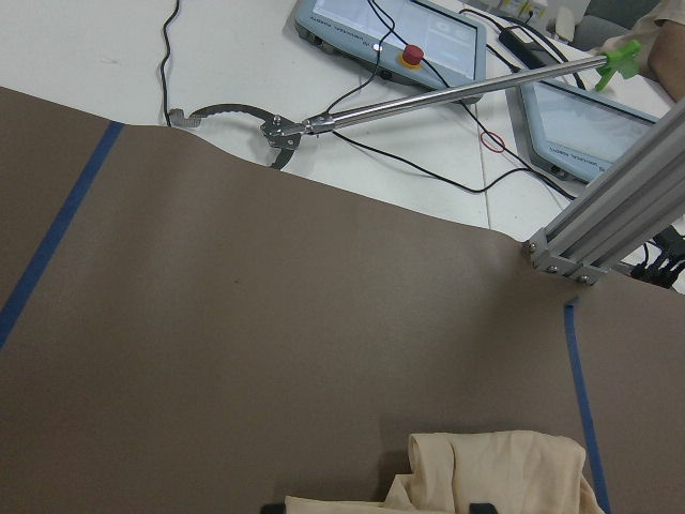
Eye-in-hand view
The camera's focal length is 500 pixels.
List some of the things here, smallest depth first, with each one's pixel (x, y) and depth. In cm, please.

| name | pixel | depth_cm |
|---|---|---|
| blue tape strip | [21, 292] | 29.5 |
| metal reacher grabber tool | [284, 134] | 55.9 |
| tablet with red button | [454, 44] | 79.6 |

